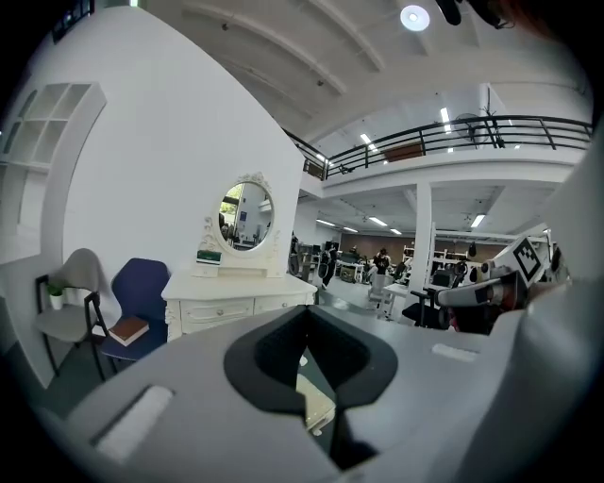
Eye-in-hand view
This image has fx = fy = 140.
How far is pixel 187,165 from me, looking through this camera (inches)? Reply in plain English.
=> Pixel 187,165 sits 30 inches from the camera.
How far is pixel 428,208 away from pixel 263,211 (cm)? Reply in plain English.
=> The distance of pixel 428,208 from pixel 263,211 is about 233 centimeters.
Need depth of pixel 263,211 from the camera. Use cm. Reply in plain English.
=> In this image, the depth of pixel 263,211 is roughly 116 centimeters.
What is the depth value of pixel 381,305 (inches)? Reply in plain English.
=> Measured from the camera, pixel 381,305 is 99 inches away.
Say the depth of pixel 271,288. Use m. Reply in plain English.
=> The distance between the lens and pixel 271,288 is 0.89 meters.
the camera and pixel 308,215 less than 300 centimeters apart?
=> nope
